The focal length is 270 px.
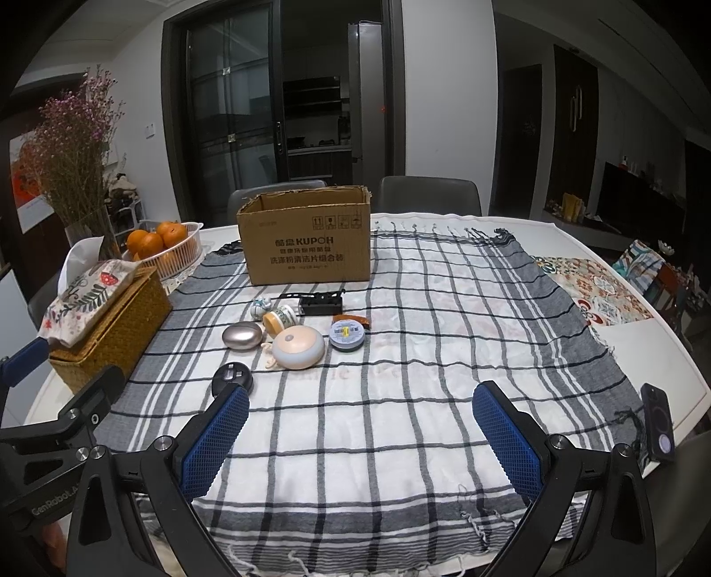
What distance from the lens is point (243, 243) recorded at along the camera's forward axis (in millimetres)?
451

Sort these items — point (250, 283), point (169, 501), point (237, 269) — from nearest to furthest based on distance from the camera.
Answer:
point (169, 501) < point (250, 283) < point (237, 269)

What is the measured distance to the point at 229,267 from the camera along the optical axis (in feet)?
1.900

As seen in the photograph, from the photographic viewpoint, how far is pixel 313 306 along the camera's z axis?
421mm

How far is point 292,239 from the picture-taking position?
1.471 ft

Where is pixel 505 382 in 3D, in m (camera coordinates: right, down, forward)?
(0.187, 0.099, 0.307)

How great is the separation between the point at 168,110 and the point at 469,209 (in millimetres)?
1900

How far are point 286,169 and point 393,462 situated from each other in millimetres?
1733

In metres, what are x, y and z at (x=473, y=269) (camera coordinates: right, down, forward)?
(0.240, -0.076, 0.540)

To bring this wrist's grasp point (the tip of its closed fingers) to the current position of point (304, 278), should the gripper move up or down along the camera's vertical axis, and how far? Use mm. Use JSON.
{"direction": "up", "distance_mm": 88}

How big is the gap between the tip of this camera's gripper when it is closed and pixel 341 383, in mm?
205

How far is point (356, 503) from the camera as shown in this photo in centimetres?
20.6

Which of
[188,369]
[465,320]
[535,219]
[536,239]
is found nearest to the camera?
[188,369]

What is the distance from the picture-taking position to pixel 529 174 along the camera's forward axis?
2422mm

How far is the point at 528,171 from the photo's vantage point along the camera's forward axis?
243.0 centimetres

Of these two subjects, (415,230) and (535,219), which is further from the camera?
(535,219)

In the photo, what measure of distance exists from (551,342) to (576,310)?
12.0cm

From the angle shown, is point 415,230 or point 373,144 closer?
point 415,230

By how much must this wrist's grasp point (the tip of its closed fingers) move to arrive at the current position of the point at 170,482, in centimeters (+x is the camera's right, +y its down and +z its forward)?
(-5.0, 1.0, -8.2)

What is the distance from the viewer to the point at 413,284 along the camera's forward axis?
0.497 m

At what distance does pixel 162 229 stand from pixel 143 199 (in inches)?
59.87

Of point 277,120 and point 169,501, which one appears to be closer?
point 169,501

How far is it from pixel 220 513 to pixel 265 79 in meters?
1.933

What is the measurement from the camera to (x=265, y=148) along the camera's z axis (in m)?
1.469

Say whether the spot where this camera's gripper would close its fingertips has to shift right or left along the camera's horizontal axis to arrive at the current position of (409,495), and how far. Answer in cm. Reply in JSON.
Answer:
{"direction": "right", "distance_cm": 4.6}

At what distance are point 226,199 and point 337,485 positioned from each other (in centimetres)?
193.2

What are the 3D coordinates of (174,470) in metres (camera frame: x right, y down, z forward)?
(-0.053, 0.047, 0.054)
